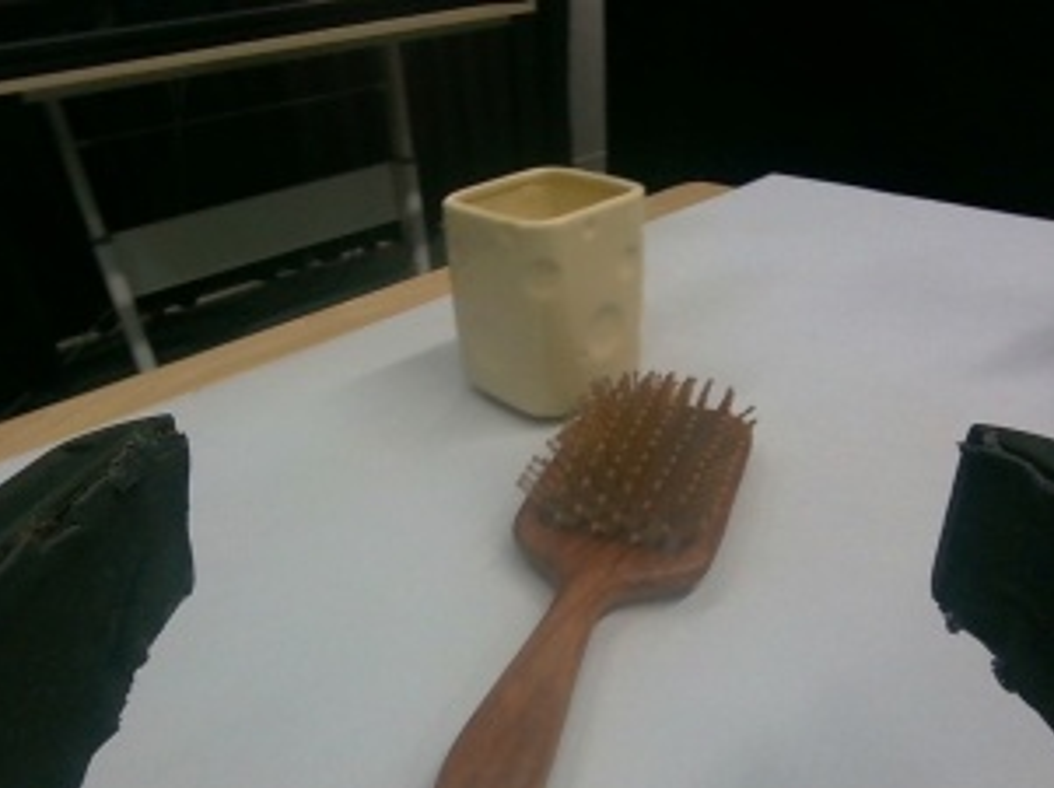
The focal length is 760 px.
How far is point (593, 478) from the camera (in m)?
0.31
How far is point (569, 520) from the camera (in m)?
0.31
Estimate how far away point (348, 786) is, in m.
0.24
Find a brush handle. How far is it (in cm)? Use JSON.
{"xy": [498, 765], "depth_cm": 22.4}
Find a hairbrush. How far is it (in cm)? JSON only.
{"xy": [632, 488], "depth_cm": 30.9}
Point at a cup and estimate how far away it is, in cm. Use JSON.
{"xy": [544, 225], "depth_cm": 35.1}
